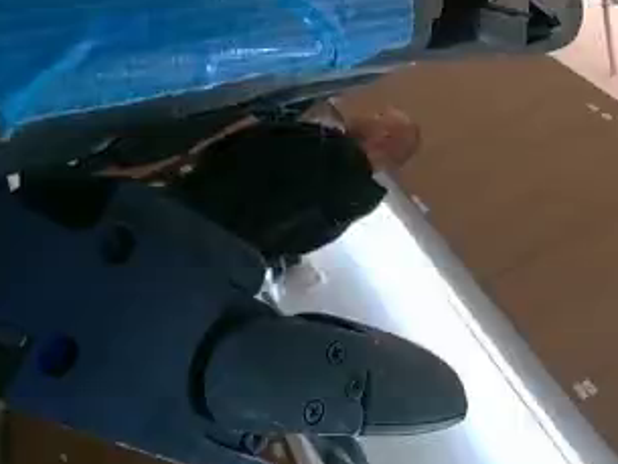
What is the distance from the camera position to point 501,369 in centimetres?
232.0

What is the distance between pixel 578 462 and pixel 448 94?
5.839 ft

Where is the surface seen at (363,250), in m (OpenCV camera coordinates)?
(0.228, 0.072, 3.230)

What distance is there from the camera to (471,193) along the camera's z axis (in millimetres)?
2776

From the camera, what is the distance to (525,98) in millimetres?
3067

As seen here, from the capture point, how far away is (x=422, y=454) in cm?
235.2

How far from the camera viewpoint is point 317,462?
7.230 ft

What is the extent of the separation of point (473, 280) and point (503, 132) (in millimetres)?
734

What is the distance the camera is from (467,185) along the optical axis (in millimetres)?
2811

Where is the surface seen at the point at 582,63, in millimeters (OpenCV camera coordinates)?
(1279, -790, 3566)

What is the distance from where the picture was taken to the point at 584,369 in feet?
6.74

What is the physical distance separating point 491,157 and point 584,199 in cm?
45.7

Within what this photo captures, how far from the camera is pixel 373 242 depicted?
324.0 centimetres

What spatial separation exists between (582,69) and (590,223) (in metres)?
1.37

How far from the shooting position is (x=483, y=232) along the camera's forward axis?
8.525 feet

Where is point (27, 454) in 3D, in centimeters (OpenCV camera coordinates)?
(-85.3, 68.4, 261.2)
